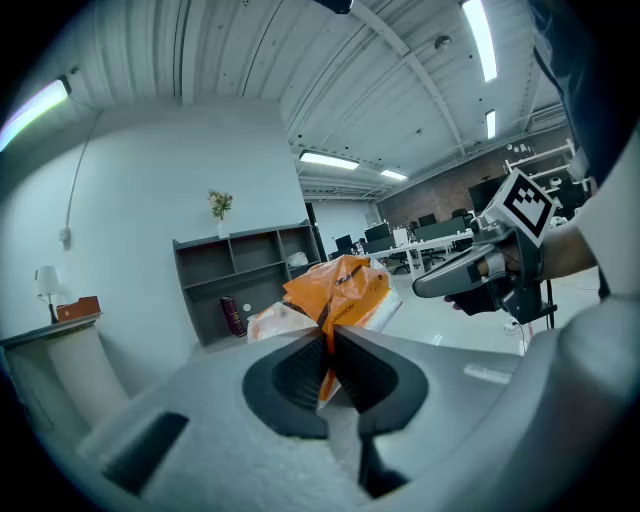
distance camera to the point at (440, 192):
3.75 m
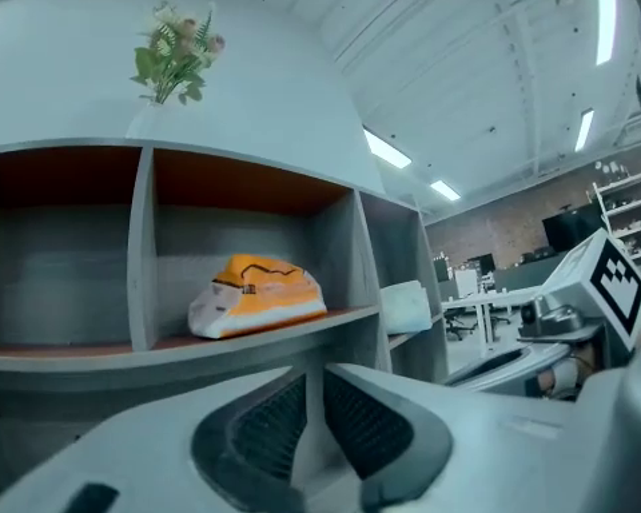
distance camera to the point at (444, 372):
0.43 m
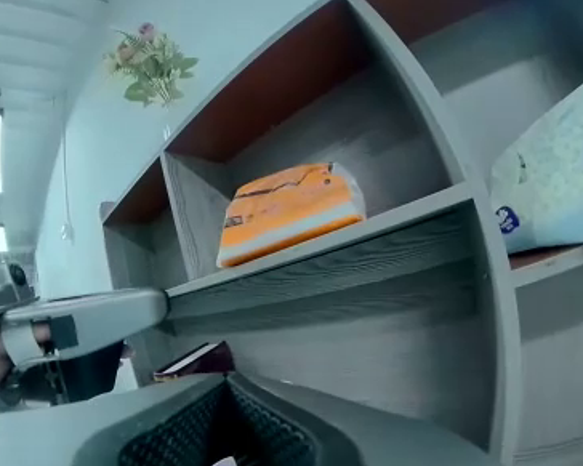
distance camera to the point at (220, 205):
0.38 m
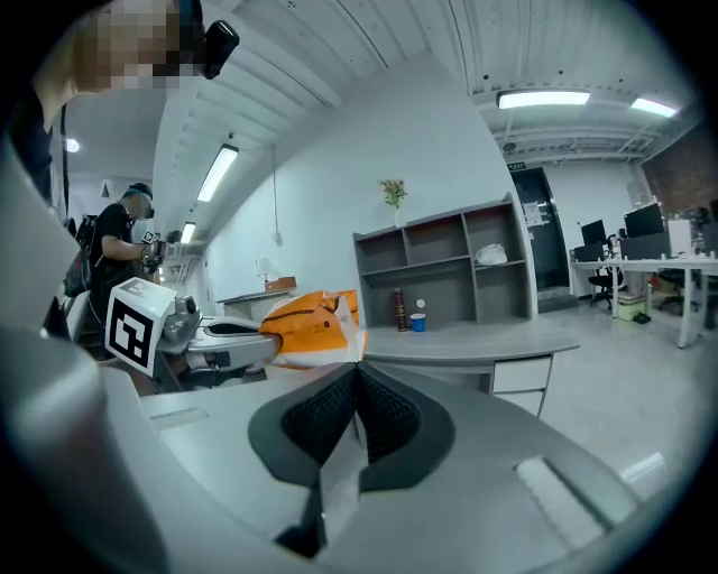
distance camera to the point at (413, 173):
0.90 m
